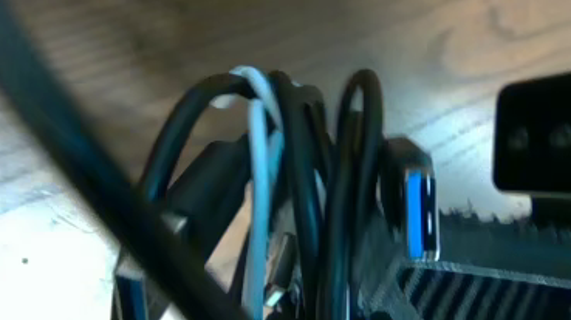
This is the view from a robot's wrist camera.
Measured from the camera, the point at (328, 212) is 0.096 meters away.
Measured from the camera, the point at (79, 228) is 0.199 meters away.
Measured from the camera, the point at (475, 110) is 0.359 meters away.
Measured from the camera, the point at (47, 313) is 0.198 meters away.
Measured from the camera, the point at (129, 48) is 0.197 meters away.
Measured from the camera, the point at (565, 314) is 0.108 meters away.
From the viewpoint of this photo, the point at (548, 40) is 0.409 meters away.
